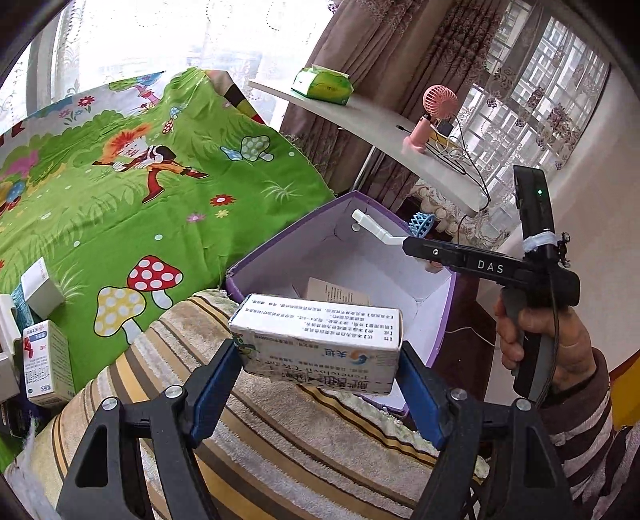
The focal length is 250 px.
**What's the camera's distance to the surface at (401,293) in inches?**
18.8 inches

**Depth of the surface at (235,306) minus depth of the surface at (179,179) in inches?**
-4.2 inches

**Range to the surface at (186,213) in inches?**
11.2 inches

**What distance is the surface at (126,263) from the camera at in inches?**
8.5 inches

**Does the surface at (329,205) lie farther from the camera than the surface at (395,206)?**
no

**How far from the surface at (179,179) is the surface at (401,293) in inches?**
18.0 inches

